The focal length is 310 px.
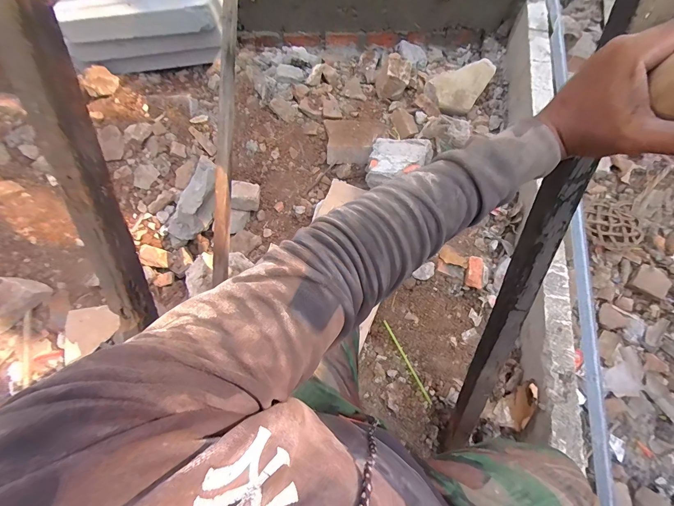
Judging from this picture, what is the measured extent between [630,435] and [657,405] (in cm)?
14.7

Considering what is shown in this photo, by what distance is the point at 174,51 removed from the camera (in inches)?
51.03

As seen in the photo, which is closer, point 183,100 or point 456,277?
point 456,277

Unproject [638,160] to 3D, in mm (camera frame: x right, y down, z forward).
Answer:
(1325, -405, 1371)

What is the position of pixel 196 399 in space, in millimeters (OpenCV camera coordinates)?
(-85, 89, 189)

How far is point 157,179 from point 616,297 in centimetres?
174.5

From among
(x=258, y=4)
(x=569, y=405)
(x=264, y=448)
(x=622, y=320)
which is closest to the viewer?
(x=264, y=448)

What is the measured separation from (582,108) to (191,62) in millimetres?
1595

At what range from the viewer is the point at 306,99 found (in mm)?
1255

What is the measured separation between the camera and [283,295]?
253mm

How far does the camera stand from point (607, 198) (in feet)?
4.297

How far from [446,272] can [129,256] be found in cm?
80.1

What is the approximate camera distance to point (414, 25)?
55.39 inches

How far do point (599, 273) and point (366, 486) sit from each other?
4.554 ft

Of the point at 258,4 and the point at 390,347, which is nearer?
the point at 390,347

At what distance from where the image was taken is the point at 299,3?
4.394 ft

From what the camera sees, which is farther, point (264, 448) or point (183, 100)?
point (183, 100)

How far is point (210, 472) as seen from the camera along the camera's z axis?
167 millimetres

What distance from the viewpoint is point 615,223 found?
1.268 m

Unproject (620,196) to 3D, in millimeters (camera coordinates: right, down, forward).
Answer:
(1188, -235, 1310)

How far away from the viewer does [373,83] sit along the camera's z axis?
1.331 metres

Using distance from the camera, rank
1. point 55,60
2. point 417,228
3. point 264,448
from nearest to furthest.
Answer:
point 264,448 < point 417,228 < point 55,60
